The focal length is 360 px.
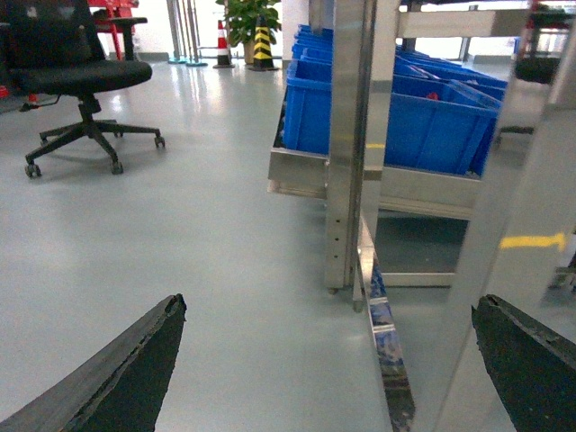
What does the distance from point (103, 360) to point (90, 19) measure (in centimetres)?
219.7

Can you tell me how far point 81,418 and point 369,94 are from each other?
0.65 meters

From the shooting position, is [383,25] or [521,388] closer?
[521,388]

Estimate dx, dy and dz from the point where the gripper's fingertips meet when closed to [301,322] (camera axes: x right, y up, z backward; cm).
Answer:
(0.7, -21.4, -75.8)

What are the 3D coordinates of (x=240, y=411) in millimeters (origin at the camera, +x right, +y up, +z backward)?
(-101, -350, -665)

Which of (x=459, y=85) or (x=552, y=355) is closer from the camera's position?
(x=552, y=355)

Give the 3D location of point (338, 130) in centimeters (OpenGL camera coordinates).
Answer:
(8.7, 18.7, -71.3)

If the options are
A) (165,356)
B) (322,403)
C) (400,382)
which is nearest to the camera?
(165,356)

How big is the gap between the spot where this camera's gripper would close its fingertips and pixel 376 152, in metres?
0.62

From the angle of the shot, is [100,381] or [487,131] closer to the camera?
[100,381]

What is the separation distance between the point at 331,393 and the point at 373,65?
0.61 metres

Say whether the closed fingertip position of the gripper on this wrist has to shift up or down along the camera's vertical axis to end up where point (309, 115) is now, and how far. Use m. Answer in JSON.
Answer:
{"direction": "up", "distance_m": 0.263}

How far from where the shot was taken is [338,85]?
0.67m

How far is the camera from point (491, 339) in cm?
9.2

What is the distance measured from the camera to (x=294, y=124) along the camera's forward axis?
817mm

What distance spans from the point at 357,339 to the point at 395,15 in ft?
2.12

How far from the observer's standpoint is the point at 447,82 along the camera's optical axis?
1.06 meters

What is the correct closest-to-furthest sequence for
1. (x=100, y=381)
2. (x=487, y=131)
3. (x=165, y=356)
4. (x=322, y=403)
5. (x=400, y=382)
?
(x=100, y=381), (x=165, y=356), (x=400, y=382), (x=322, y=403), (x=487, y=131)

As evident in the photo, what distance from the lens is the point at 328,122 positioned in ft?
2.62

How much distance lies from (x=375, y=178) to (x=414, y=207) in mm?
211

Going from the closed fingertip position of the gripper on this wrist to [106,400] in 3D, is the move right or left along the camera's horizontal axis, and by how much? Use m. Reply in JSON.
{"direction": "left", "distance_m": 0.046}

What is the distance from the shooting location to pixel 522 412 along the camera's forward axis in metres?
0.08

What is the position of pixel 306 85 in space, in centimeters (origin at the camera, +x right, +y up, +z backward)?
(2.4, 29.1, -75.4)

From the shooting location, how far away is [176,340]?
9.8 centimetres

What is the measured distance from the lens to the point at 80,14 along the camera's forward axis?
1.69m

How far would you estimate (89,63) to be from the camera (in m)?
1.71

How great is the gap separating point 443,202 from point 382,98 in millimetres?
341
